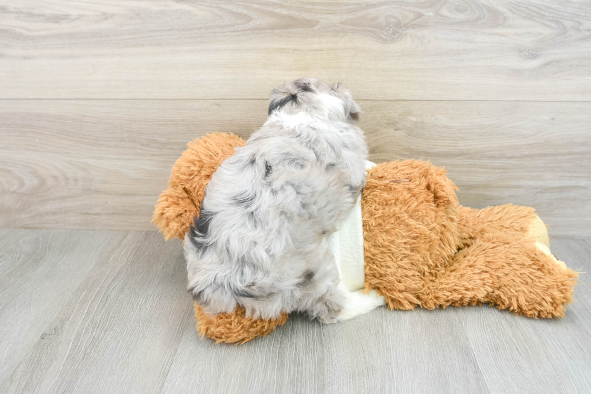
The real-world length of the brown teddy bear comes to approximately 45 cm.
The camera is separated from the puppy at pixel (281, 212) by 52 cm.
